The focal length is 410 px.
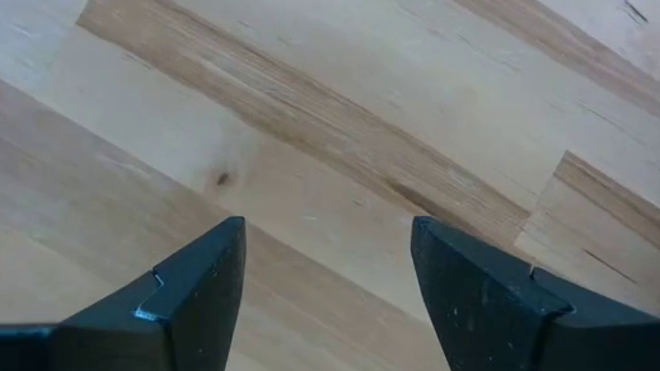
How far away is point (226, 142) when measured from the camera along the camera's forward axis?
0.490ft

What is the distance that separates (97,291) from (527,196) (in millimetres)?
167

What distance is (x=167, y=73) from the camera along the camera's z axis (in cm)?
14.4

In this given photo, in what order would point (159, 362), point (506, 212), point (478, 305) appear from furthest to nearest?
1. point (506, 212)
2. point (478, 305)
3. point (159, 362)

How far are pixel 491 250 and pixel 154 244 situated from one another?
0.375 feet

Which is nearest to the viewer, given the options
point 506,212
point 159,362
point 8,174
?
point 159,362

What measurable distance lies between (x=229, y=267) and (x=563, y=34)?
0.522ft

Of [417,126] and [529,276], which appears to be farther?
[417,126]

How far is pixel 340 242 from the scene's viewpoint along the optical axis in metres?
0.158

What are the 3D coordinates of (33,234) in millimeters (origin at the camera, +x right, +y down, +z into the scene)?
(-106, 18, 140)

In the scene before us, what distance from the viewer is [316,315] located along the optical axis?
15.8 cm

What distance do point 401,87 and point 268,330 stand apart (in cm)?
10.5

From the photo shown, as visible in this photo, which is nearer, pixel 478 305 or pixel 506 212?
pixel 478 305

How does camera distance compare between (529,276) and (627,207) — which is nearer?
(529,276)

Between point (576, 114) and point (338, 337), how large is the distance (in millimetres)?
128

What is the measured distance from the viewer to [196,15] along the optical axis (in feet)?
0.475

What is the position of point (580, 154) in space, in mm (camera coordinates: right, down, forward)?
(100, -13, 172)

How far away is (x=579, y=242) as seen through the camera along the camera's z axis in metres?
0.174

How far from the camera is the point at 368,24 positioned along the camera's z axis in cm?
15.5

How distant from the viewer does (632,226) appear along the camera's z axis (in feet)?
0.581

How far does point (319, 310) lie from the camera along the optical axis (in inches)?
6.24

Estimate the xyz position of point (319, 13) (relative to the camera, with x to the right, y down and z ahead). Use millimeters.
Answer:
(-4, -64, 152)

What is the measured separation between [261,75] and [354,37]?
3.8 cm
